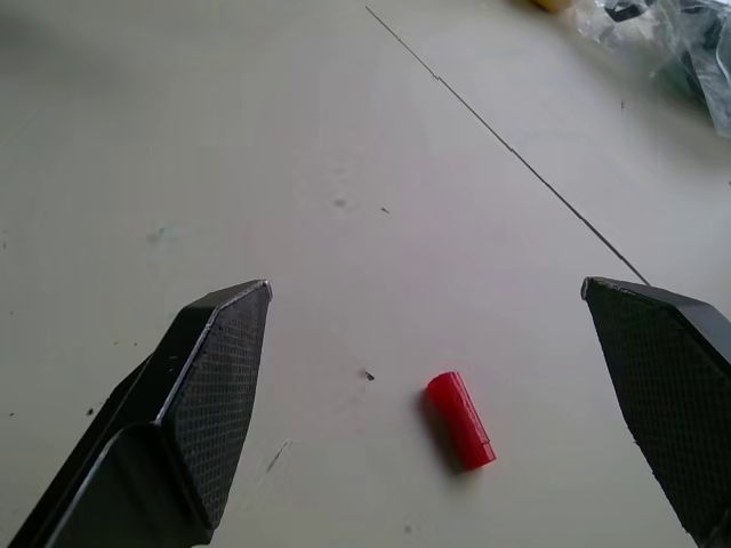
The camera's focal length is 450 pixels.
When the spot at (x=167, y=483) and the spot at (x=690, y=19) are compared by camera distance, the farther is the spot at (x=690, y=19).
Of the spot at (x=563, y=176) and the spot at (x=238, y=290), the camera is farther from the spot at (x=563, y=176).
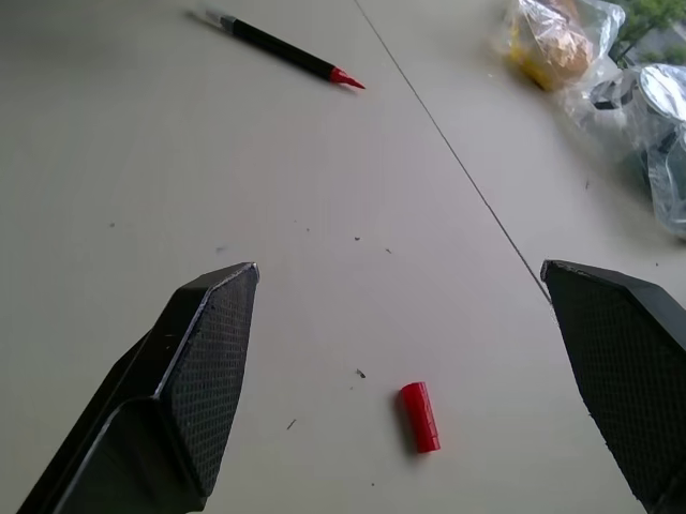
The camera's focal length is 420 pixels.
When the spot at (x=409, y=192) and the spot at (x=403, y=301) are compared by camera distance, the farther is the spot at (x=409, y=192).
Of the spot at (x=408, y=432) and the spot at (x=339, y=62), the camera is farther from the spot at (x=339, y=62).
